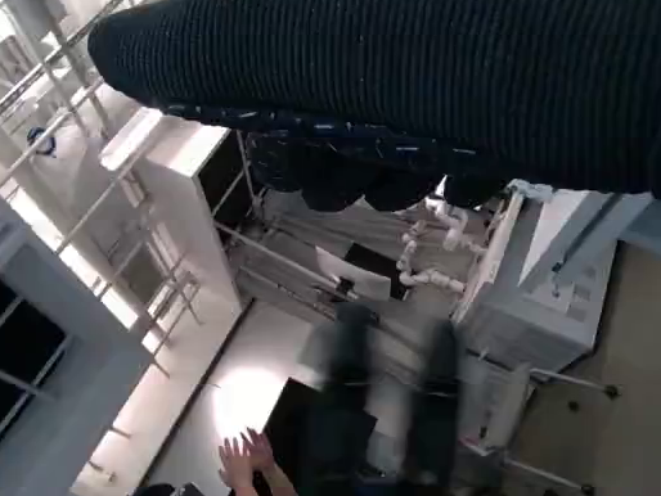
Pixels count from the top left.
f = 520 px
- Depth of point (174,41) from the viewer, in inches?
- 3.1 in
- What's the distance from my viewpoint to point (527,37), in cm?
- 6.1 cm
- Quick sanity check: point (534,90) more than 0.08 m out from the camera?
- no
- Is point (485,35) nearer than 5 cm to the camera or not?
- no
